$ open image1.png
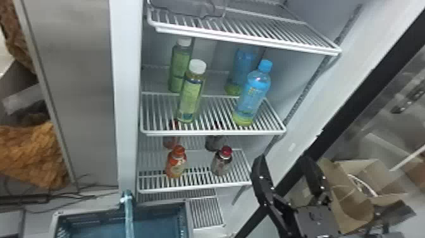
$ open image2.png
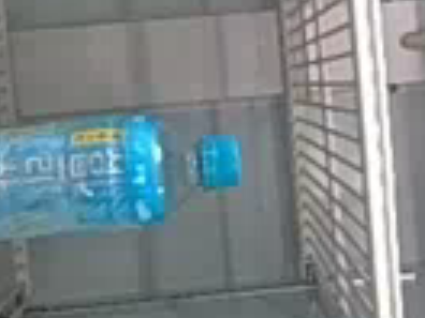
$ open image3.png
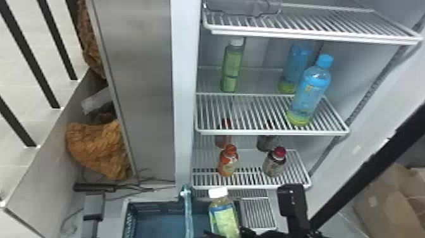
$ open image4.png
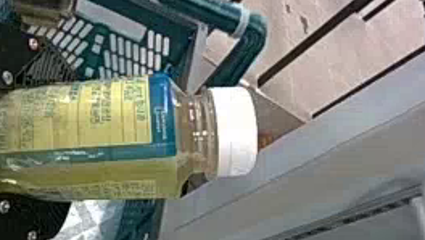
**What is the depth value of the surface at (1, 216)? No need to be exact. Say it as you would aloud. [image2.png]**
Sixteen inches.

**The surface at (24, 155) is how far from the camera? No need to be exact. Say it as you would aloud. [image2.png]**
Fifteen inches.

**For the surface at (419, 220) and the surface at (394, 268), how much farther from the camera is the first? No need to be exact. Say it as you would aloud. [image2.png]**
Fourteen inches.

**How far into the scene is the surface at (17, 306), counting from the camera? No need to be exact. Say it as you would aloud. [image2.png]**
Twenty-eight inches.

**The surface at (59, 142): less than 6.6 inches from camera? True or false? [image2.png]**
False.

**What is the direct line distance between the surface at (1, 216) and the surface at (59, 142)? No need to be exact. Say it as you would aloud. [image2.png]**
Two inches.

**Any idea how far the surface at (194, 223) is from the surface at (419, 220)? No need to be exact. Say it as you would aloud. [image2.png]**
Nine inches.

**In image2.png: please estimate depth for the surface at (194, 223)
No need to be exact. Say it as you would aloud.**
Twenty-nine inches.

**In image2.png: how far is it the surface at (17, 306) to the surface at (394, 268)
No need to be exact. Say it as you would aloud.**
Eighteen inches.

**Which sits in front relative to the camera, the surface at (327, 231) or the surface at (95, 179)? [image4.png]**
The surface at (95, 179).

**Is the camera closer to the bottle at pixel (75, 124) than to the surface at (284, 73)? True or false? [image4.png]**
True.

